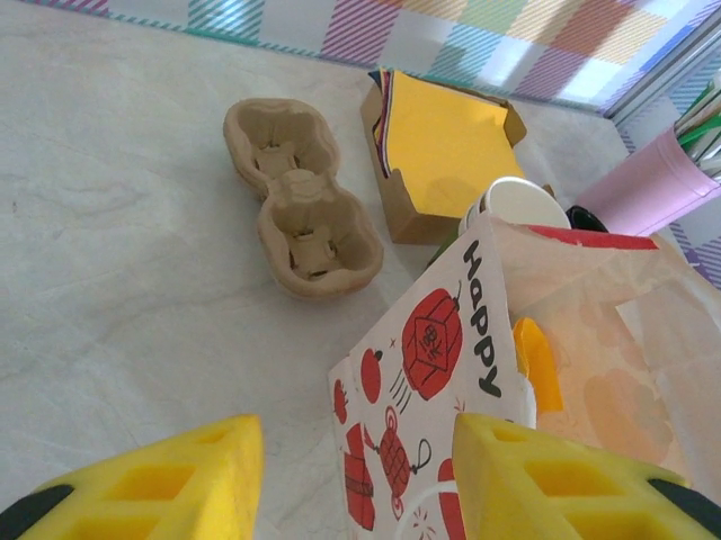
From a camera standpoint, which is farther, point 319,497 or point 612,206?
point 612,206

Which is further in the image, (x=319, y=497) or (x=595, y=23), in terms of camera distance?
(x=595, y=23)

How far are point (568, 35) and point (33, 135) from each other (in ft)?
2.375

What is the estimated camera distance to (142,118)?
0.454 m

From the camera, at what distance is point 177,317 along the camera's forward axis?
37.5 centimetres

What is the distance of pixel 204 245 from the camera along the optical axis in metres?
0.414

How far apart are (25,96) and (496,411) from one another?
49.7 centimetres

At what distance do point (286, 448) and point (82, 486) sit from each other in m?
0.317

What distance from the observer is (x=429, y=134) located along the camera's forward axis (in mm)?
545

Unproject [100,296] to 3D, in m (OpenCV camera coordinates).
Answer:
(-0.208, 0.021, 0.361)

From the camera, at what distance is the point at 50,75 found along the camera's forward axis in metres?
0.438

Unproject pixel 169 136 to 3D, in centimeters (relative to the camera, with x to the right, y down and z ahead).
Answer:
(-19.1, -14.0, 45.5)

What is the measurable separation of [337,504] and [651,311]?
10.54 inches

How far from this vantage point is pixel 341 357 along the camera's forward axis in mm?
414

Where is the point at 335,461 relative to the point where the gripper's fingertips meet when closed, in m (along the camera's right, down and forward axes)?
(-0.017, 0.124, 0.276)

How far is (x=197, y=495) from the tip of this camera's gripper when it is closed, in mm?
39

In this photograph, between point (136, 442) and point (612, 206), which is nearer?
point (136, 442)

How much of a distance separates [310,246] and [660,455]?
1.026ft

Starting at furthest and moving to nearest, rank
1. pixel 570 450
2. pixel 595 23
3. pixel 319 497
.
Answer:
pixel 595 23, pixel 319 497, pixel 570 450

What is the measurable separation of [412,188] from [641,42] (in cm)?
54.1

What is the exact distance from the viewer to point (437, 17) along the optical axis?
1.988ft

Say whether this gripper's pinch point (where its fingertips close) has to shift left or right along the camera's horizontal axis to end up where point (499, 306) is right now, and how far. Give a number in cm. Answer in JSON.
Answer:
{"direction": "right", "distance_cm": 5.6}

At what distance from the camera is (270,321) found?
15.92 inches

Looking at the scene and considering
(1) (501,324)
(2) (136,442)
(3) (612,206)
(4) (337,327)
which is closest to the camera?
(1) (501,324)

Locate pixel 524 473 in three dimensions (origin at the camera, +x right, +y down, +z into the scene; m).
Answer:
(0.026, 0.031, 0.067)

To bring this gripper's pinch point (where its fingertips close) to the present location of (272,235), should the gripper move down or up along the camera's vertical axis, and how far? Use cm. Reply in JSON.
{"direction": "up", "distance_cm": 6.6}

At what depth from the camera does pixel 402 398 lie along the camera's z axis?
258 mm
